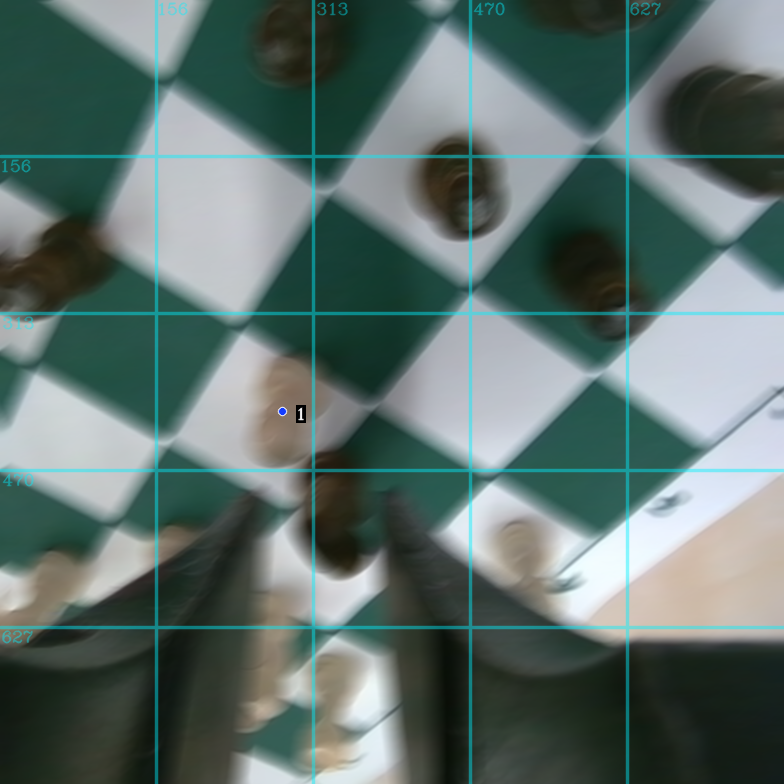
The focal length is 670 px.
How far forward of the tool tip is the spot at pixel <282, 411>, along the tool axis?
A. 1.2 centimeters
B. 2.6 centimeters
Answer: A
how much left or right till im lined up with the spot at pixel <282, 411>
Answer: Left by 0.8 centimeters.
